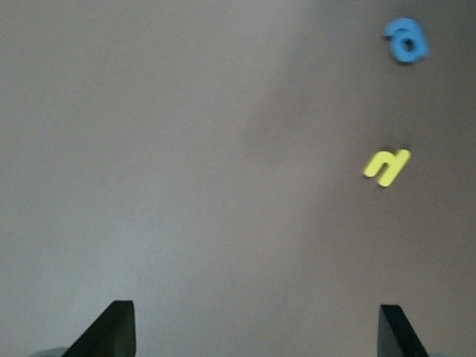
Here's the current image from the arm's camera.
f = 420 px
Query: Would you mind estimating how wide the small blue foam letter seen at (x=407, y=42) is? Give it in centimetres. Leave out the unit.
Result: 2.5
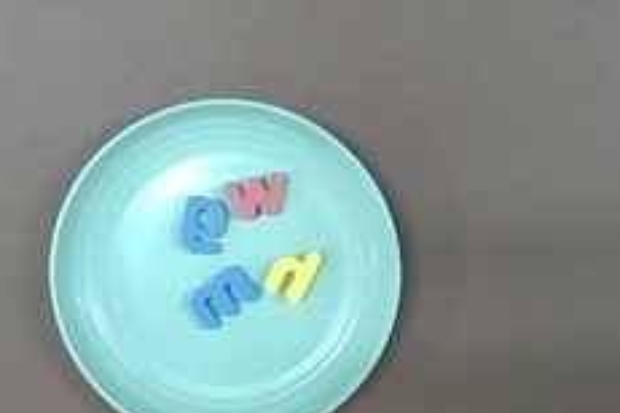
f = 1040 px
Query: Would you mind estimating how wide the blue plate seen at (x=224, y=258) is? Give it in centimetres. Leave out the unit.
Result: 20.0
